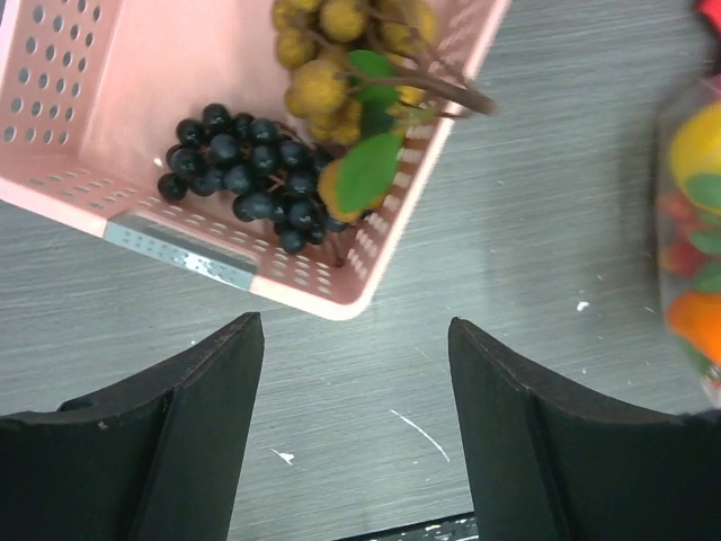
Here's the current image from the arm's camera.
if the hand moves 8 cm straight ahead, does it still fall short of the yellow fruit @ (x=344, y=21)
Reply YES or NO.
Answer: YES
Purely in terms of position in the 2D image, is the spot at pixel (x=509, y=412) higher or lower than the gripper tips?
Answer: lower
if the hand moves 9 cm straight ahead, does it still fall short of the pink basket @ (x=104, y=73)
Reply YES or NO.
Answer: YES
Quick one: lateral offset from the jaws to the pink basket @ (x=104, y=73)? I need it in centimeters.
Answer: 16.0 cm to the left
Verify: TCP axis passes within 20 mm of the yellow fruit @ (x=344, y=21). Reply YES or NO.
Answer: NO
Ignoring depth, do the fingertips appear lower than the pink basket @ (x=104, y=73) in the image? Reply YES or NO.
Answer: YES
